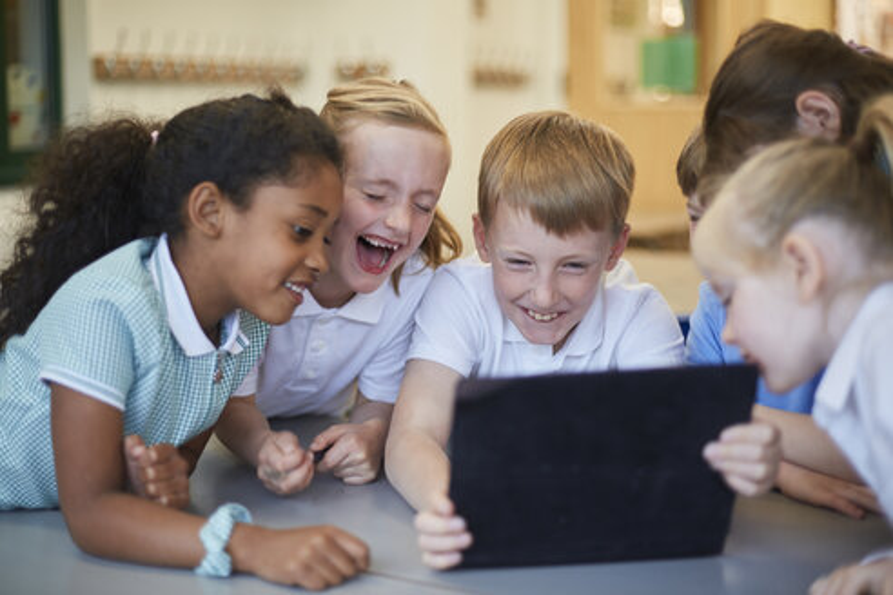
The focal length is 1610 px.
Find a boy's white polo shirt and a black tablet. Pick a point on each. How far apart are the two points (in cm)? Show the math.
Boy's white polo shirt: at (503, 347), depth ≈ 175.0 cm
Black tablet: at (596, 463), depth ≈ 134.5 cm
Difference in the image plane ≈ 10.5 cm
Depth difference = 175.0 - 134.5 = 40.5 cm
Distance = √(difference in the image plane² + depth difference²) = √(10.5² + 40.5²) = 41.8 cm
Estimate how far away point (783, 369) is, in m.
1.362
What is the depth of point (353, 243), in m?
1.807
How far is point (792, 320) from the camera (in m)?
1.347
